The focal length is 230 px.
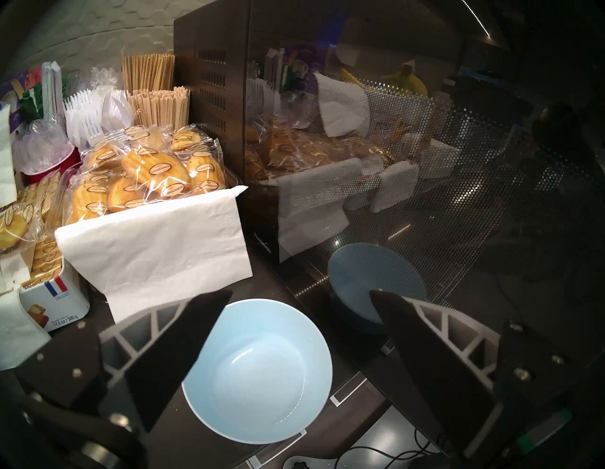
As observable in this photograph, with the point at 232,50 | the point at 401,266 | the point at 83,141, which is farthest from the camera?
the point at 83,141

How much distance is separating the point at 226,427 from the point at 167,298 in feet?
0.488

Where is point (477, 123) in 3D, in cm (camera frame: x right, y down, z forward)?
(8.8, -5.5, 10.0)

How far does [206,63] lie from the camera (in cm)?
27.6

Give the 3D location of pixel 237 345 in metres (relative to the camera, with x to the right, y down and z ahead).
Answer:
(-0.063, 0.111, 0.220)

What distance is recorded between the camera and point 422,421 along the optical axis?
17.4cm

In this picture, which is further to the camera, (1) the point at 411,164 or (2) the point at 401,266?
(2) the point at 401,266

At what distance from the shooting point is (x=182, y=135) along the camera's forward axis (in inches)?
12.04

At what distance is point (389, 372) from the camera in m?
0.212

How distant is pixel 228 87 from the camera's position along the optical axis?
0.247 meters

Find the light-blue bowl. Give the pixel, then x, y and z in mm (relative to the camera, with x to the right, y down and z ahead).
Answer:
(261, 376), at (-37, 135, 204)

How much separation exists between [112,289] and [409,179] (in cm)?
28.5

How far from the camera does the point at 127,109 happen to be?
0.988 ft

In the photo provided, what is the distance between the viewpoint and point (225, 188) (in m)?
0.285

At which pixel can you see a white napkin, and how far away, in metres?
(157,242), 0.209 metres

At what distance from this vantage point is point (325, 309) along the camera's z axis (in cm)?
26.5

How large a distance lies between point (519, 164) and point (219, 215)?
9.36 inches

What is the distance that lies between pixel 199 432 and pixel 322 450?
2.883ft

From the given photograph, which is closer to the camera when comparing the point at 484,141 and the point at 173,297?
the point at 484,141
